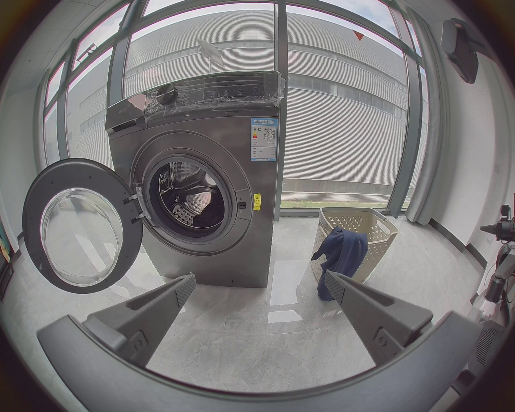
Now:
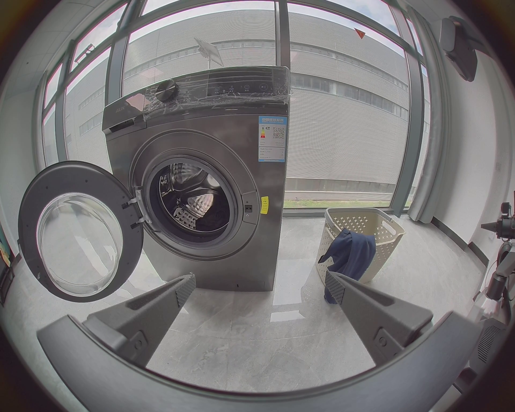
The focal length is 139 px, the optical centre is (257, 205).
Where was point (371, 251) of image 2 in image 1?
[363, 249]
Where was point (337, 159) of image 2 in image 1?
[334, 160]
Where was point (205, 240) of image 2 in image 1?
[202, 235]
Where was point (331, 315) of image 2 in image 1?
[325, 312]
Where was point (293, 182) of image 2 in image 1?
[293, 183]
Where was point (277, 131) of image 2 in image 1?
[268, 132]
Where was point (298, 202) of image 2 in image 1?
[298, 203]
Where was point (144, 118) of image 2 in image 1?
[145, 120]
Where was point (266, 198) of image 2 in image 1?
[259, 195]
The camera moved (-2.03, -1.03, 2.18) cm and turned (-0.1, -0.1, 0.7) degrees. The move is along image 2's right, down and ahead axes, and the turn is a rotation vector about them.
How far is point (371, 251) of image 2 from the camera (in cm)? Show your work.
Same point in image 1: (363, 249)
Lens distortion: too large to triangulate
Depth by eye ≈ 40.5 cm
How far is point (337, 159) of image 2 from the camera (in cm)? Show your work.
Same point in image 1: (334, 160)
Lens distortion: too large to triangulate
Depth by eye ≈ 110.5 cm
